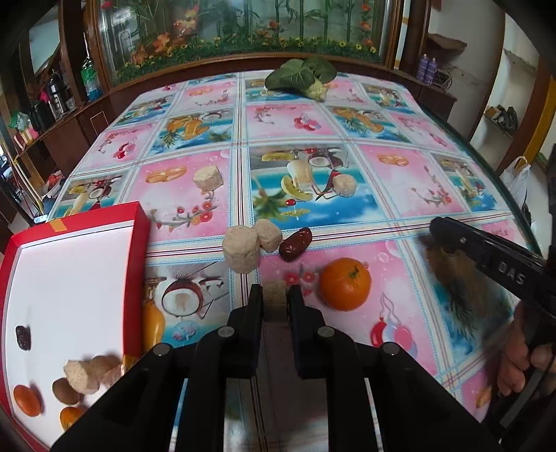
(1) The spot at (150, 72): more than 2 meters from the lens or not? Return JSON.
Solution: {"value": false}
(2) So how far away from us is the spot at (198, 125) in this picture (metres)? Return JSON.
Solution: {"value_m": 0.29}
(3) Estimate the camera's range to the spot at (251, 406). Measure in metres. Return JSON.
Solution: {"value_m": 0.10}
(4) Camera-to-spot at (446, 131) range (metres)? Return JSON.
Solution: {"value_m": 0.35}
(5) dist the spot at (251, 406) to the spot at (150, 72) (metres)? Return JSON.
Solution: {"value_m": 1.44}
